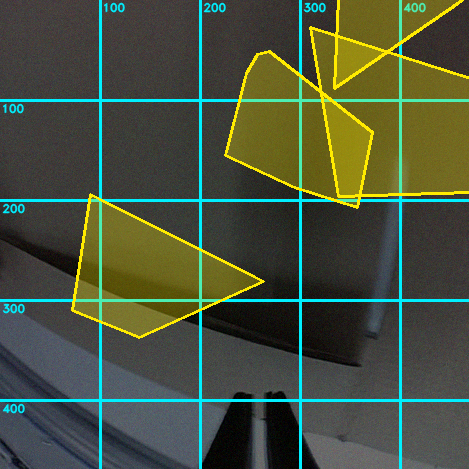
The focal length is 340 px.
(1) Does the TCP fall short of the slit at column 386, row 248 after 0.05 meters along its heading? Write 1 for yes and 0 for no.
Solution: 0
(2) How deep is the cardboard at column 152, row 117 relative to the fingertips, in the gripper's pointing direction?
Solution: 0.062 meters
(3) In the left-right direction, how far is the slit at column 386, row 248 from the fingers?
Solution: right by 0.040 meters
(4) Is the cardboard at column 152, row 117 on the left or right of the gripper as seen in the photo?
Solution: left
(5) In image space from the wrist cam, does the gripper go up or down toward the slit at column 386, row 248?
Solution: up
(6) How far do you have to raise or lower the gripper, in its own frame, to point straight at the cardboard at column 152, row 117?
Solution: up by 0.076 meters
